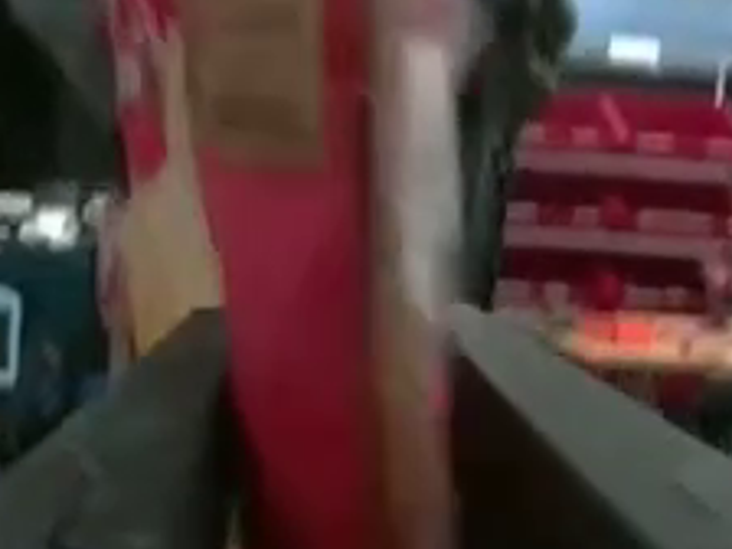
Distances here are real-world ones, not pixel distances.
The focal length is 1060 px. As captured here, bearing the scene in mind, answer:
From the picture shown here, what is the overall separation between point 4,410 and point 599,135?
232.0cm

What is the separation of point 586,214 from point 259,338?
12.416 ft

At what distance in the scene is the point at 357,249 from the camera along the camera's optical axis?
8.1 cm

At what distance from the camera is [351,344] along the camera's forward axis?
0.266 ft

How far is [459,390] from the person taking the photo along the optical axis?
94 millimetres

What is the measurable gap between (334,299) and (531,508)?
2.1 cm

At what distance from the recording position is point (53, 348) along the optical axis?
2.475m

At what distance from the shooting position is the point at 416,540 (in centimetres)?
8.5

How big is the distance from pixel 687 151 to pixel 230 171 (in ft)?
13.031

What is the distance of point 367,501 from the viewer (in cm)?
8.4

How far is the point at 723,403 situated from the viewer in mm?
3059

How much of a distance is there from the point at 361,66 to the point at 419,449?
30 millimetres

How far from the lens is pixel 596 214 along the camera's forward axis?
3.789m

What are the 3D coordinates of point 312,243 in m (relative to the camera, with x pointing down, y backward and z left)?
(-0.003, -0.082, 0.004)

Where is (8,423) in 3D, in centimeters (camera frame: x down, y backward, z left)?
(35.0, -244.3, 84.5)

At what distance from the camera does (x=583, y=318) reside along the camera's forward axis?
325.3 cm

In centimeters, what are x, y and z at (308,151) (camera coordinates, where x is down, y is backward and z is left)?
(-1.0, -8.2, 0.5)
